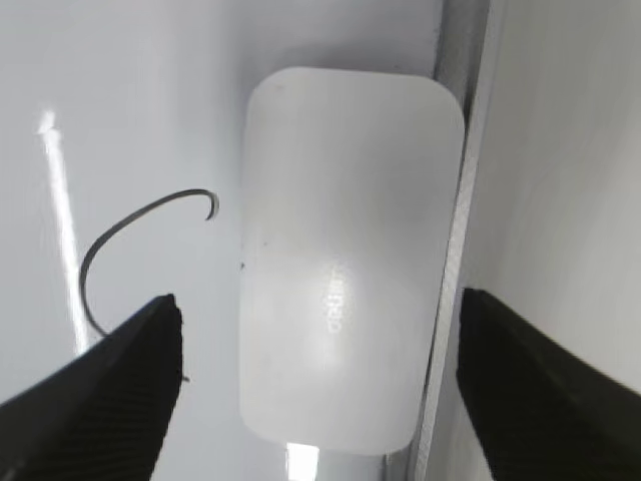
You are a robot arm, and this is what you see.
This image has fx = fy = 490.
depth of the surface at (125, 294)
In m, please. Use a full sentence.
From the viewpoint of this photo, the surface at (125, 294) is 0.208 m away.
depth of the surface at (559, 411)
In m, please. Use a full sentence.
From the viewpoint of this photo, the surface at (559, 411) is 0.074 m away.
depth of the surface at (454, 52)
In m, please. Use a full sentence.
From the viewpoint of this photo, the surface at (454, 52) is 0.165 m away.
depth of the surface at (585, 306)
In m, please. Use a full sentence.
From the viewpoint of this photo, the surface at (585, 306) is 0.196 m away.
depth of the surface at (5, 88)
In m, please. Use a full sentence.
From the viewpoint of this photo, the surface at (5, 88) is 0.183 m away.
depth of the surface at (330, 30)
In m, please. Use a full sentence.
From the viewpoint of this photo, the surface at (330, 30) is 0.166 m away.
